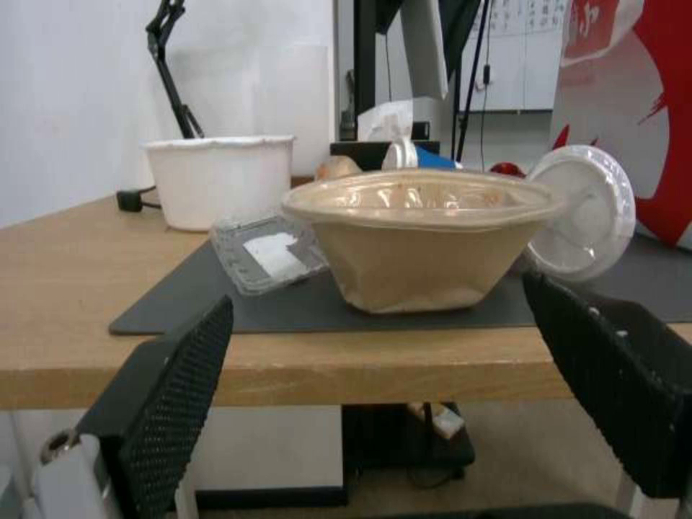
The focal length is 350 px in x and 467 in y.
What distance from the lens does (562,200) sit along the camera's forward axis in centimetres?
21.4

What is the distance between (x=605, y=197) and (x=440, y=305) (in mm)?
138

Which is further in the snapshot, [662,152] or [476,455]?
[476,455]

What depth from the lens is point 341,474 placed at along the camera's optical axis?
3.314 ft

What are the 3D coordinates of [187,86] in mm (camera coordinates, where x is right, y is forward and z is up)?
(-354, 763, 295)

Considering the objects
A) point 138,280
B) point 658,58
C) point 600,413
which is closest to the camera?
point 600,413

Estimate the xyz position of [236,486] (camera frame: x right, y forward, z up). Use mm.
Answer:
(-321, 1001, -475)

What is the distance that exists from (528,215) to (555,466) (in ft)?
4.020

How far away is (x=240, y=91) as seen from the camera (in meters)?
0.766

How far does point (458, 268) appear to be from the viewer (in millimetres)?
222

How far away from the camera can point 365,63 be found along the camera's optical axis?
0.996 m

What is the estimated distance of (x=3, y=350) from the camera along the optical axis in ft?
0.707

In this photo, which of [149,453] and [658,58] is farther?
[658,58]

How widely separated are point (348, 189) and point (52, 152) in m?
0.848

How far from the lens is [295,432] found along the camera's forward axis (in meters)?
0.969

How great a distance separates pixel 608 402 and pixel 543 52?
111.86 inches

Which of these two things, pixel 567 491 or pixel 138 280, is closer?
pixel 138 280

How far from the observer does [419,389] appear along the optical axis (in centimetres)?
20.2

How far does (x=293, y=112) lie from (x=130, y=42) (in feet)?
1.219

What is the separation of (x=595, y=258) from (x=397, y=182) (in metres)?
0.159

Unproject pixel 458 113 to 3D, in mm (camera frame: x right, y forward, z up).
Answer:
(781, 2463, 804)

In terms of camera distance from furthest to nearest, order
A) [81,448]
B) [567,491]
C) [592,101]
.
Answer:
[567,491] → [592,101] → [81,448]

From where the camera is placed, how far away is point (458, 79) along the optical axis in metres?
2.367
